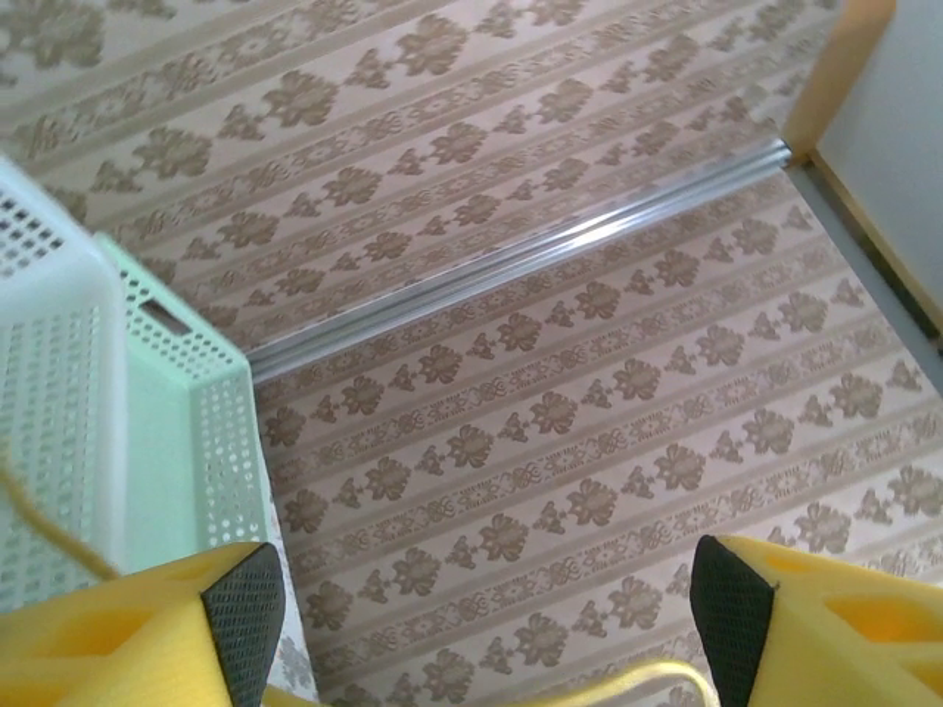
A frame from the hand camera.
(1) From the camera, how far is the white basket @ (64, 374)?
Solution: The camera sees the white basket @ (64, 374) at a depth of 42.1cm.
(2) Operator question: is the white basket @ (64, 374) to the gripper's left in this view? Write 1 for yes and 0 for no.
Solution: 1
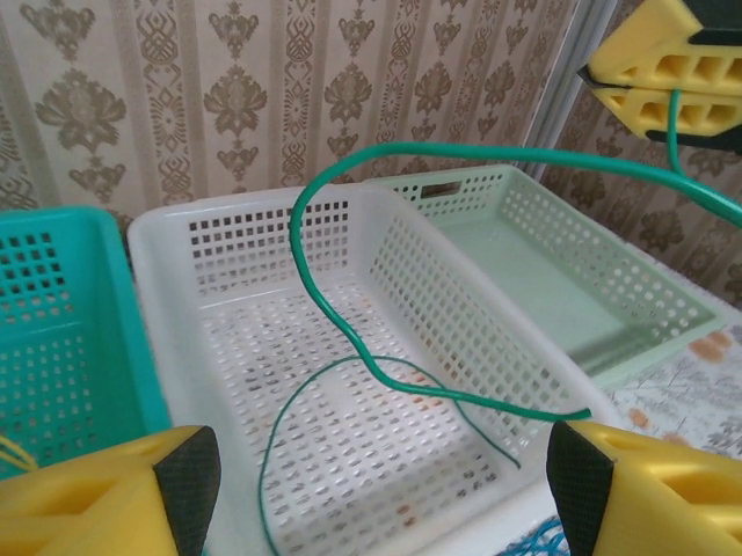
(3) From the camera, how far is the white basket @ (379, 469)?
Solution: The camera sees the white basket @ (379, 469) at a depth of 34.9cm.
(4) Operator question: is the teal basket @ (78, 381) to the gripper's left in this view? Write 1 for yes and 0 for no.
Solution: 1
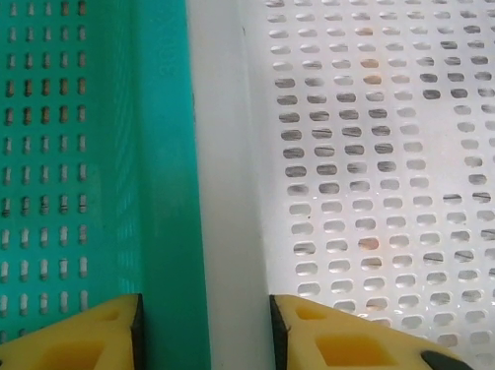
(5) From the camera, how far is the teal basket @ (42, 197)?
Solution: The camera sees the teal basket at a depth of 18.4cm.
(6) Operator question: is the teal basket to the gripper's left in this view? Write 1 for yes and 0 for no.
Solution: 1
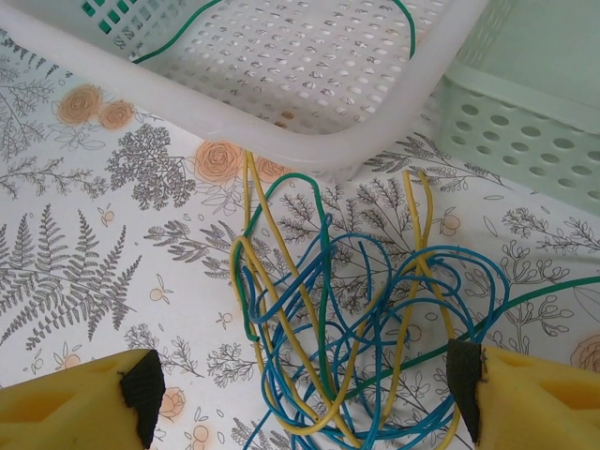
(7) From the camera, how far is the teal basket @ (501, 124)?
Solution: The camera sees the teal basket @ (501, 124) at a depth of 17.8cm.
(8) Operator question: is the teal basket @ (501, 124) to the gripper's left in this view? Write 1 for yes and 0 for no.
Solution: 0
